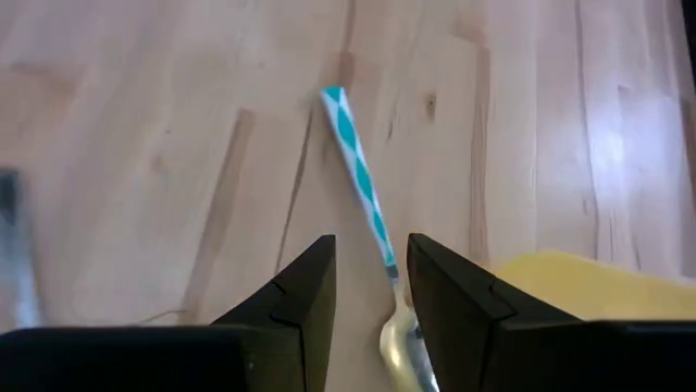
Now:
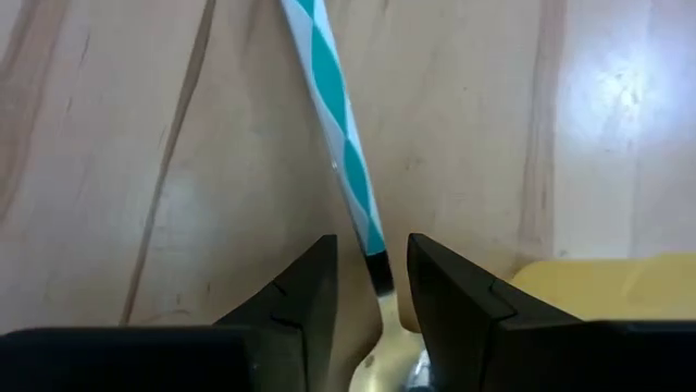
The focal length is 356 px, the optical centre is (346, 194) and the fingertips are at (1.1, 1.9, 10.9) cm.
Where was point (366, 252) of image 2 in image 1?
[385, 264]
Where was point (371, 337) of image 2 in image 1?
[388, 312]
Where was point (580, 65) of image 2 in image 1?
[496, 145]
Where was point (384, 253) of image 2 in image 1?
[394, 261]
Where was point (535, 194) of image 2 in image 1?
[476, 231]
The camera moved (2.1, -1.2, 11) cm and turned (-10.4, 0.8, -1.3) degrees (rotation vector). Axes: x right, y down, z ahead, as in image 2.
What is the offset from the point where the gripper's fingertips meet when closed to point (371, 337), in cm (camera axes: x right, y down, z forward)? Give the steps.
In image 1: (388, 312)
Lens distortion: small
Corrected for the turn = (388, 312) rotated by (10.4, -0.8, 1.3) degrees = (379, 244)
Shift in y = 244 - 337 = -93 px
Pixels from centre = 244 - 194 = 50 px
Depth = (focal length × move down - pixels from centre × move ahead) / shift = (356 × (-1.2) - 50 × 11) / (-93) = (-427.2 - 550) / (-93) = -977.2 / (-93) = 10.5 cm
Right of the camera = (x - centre x) × depth / focal length = (371 - 346) × 10.5 / 356 = 0.7 cm
Down from the camera = (y - centre y) × depth / focal length = (337 - 194) × 10.5 / 356 = 4.2 cm
From the fingertips = (right, down, depth) - fingertips = (0.7, 4.2, 10.5) - (1.1, 1.9, 10.9) = (-0.4, 2.3, -0.4) cm
Would the fingertips close on that exact spot? no
